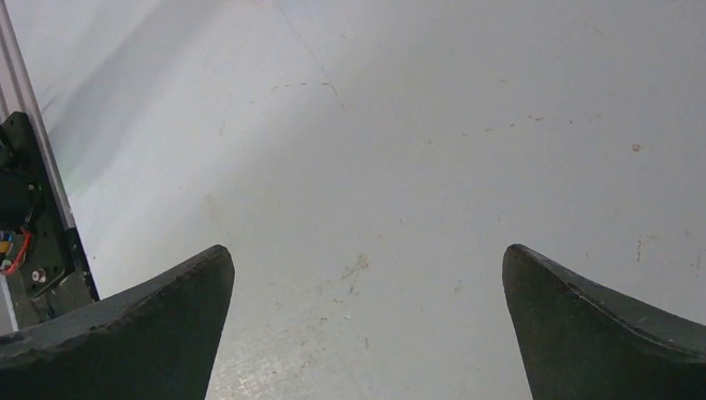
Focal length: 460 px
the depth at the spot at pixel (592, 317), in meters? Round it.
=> 0.09 m.
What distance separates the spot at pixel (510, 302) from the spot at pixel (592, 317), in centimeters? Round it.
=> 5 cm.
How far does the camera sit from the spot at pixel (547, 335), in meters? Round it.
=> 0.11 m.
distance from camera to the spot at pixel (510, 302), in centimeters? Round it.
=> 14 cm.
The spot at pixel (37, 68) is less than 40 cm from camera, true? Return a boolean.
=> False
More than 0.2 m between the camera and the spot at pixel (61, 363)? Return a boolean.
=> False
